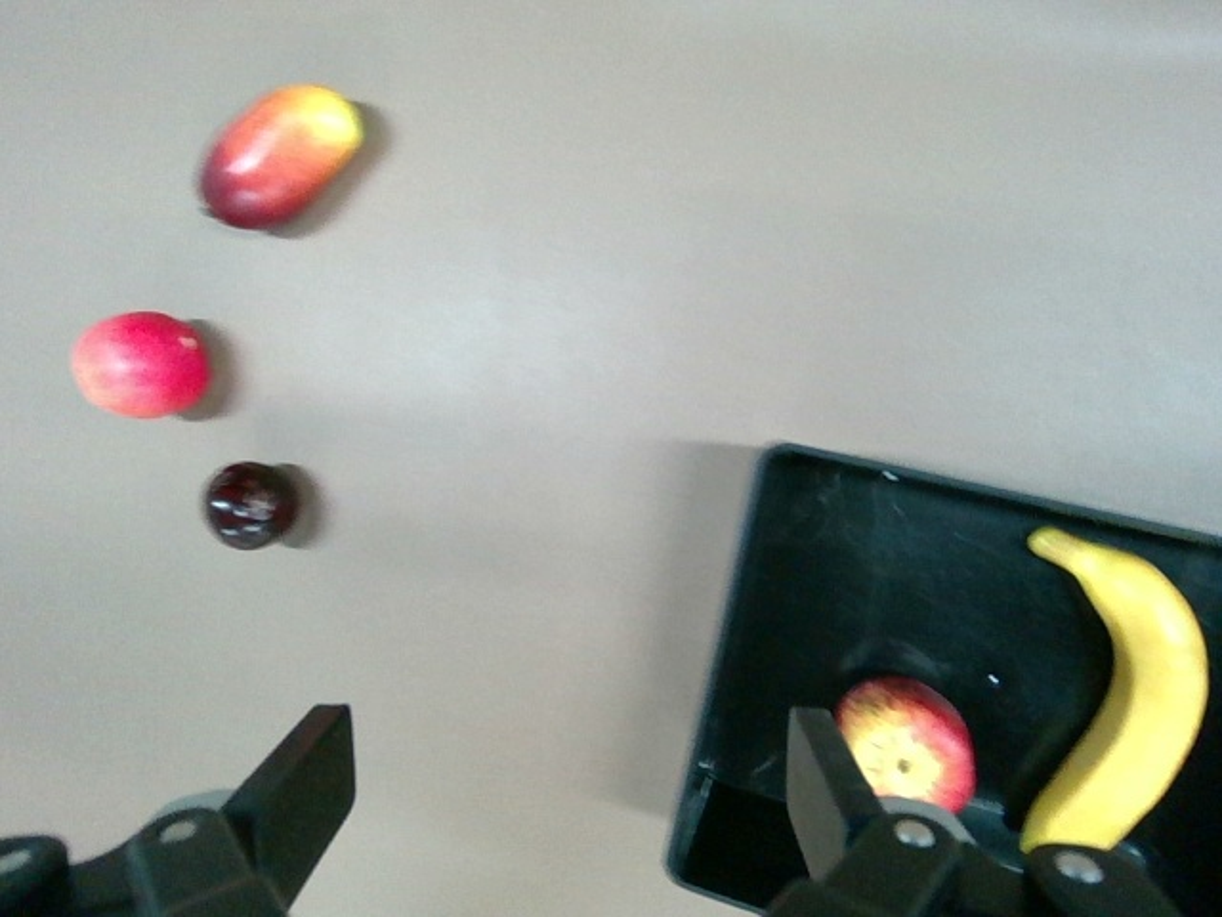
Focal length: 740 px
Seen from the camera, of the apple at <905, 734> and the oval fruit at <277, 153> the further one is the oval fruit.
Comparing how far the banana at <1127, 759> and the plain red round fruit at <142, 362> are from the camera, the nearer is the banana.
